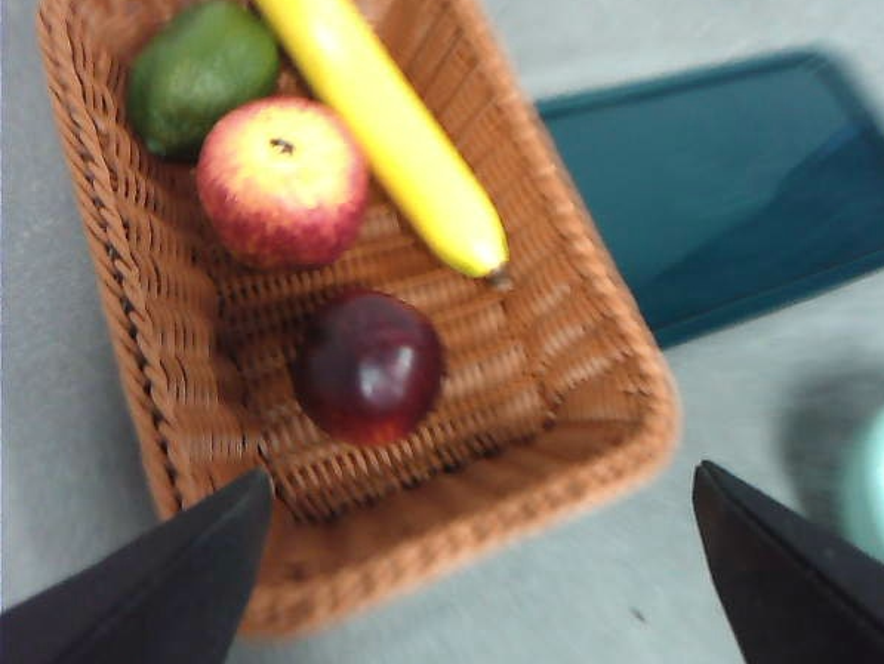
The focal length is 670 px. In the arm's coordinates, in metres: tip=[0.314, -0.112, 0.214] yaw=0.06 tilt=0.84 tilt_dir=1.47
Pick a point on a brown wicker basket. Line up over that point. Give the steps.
Brown wicker basket: pixel (554, 414)
Going straight down, the gripper lands at: (426, 571)
Offset right in the picture ≈ 0.063 m
Offset up in the picture ≈ 0.077 m
Picture right, in the arm's axes = (cos(yaw), sin(yaw)) = (cos(0.06), sin(0.06)) = (0.998, 0.060)
Picture up, in the arm's axes = (-sin(yaw), cos(yaw)) = (-0.060, 0.998)
Move = offset right × picture right + offset up × picture up = 0.063 × (0.998, 0.060) + 0.077 × (-0.060, 0.998) = (0.058, 0.081) m
Goal = tip + move = (0.314, -0.112) + (0.058, 0.081) = (0.372, -0.031) m
Distance to move = √(0.058² + 0.081²) = 0.100 m
Lined up before the move (within 0.02 m)? 0.100 ≥ 0.02, so no
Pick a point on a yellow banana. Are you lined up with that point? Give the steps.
Yellow banana: pixel (347, 65)
Going straight down, the gripper lands at: (426, 571)
Offset right in the picture ≈ -0.046 m
Offset up in the picture ≈ 0.214 m
Picture right, in the arm's axes = (cos(yaw), sin(yaw)) = (cos(0.06), sin(0.06)) = (0.998, 0.060)
Picture up, in the arm's axes = (-sin(yaw), cos(yaw)) = (-0.060, 0.998)
Move = offset right × picture right + offset up × picture up = -0.046 × (0.998, 0.060) + 0.214 × (-0.060, 0.998) = (-0.059, 0.211) m
Goal = tip + move = (0.314, -0.112) + (-0.059, 0.211) = (0.255, 0.099) m
Distance to move = √((-0.059)² + 0.211²) = 0.219 m
Lined up (within 0.02 m)? 0.219 ≥ 0.02, so no
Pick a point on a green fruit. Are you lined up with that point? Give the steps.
Green fruit: pixel (212, 61)
Going straight down, the gripper lands at: (426, 571)
Offset right in the picture ≈ -0.102 m
Offset up in the picture ≈ 0.203 m
Picture right, in the arm's axes = (cos(yaw), sin(yaw)) = (cos(0.06), sin(0.06)) = (0.998, 0.060)
Picture up, in the arm's axes = (-sin(yaw), cos(yaw)) = (-0.060, 0.998)
Move = offset right × picture right + offset up × picture up = -0.102 × (0.998, 0.060) + 0.203 × (-0.060, 0.998) = (-0.114, 0.196) m
Goal = tip + move = (0.314, -0.112) + (-0.114, 0.196) = (0.200, 0.084) m
Distance to move = √((-0.114)² + 0.196²) = 0.227 m
Lined up (within 0.02 m)? 0.227 ≥ 0.02, so no
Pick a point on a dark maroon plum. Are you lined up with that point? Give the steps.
Dark maroon plum: pixel (366, 369)
Going straight down, the gripper lands at: (426, 571)
Offset right in the picture ≈ -0.026 m
Offset up in the picture ≈ 0.067 m
Picture right, in the arm's axes = (cos(yaw), sin(yaw)) = (cos(0.06), sin(0.06)) = (0.998, 0.060)
Picture up, in the arm's axes = (-sin(yaw), cos(yaw)) = (-0.060, 0.998)
Move = offset right × picture right + offset up × picture up = -0.026 × (0.998, 0.060) + 0.067 × (-0.060, 0.998) = (-0.030, 0.065) m
Goal = tip + move = (0.314, -0.112) + (-0.030, 0.065) = (0.284, -0.047) m
Distance to move = √((-0.030)² + 0.065²) = 0.072 m
Lined up (within 0.02 m)? 0.072 ≥ 0.02, so no
